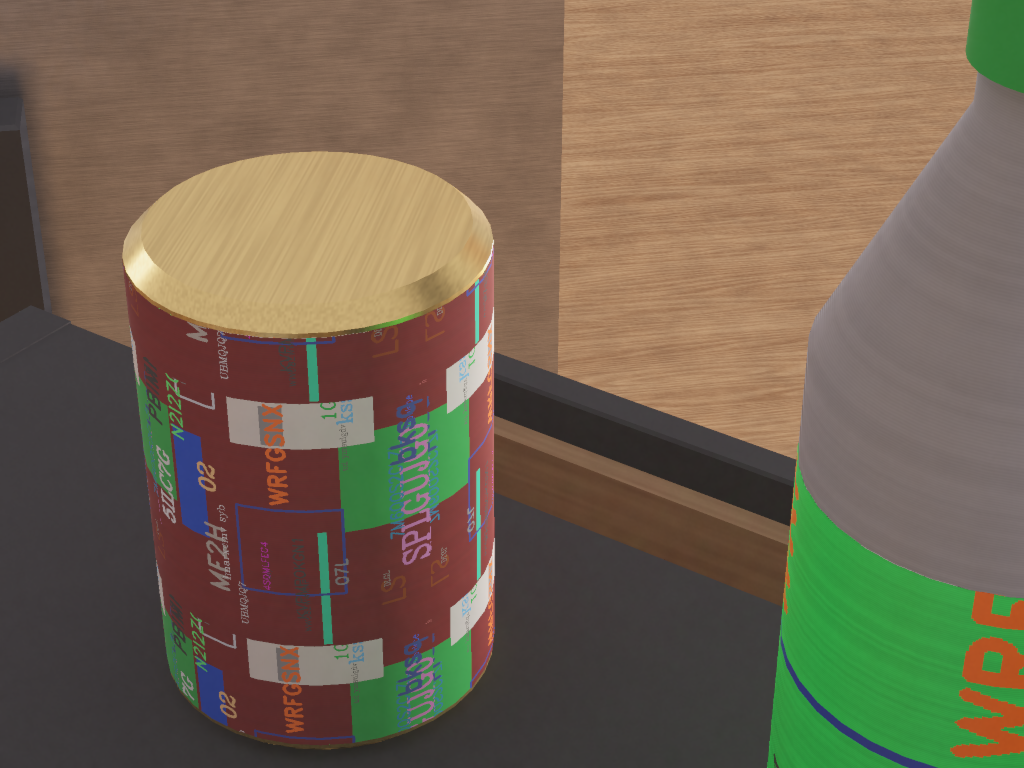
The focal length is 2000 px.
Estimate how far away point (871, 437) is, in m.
0.284
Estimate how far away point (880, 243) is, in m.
0.292
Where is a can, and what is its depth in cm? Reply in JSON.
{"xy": [318, 442], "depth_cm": 38.4}
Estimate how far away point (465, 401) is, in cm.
40.0
